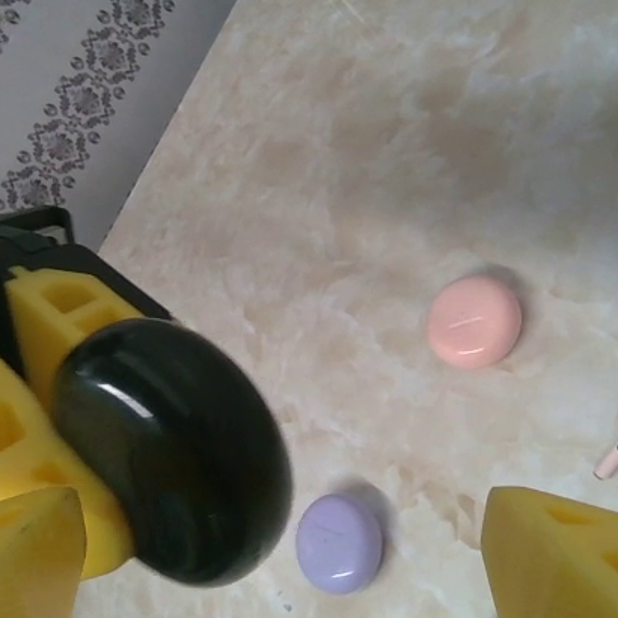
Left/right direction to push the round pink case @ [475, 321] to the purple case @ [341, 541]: left.
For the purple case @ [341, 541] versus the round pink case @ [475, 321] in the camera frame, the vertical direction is down.
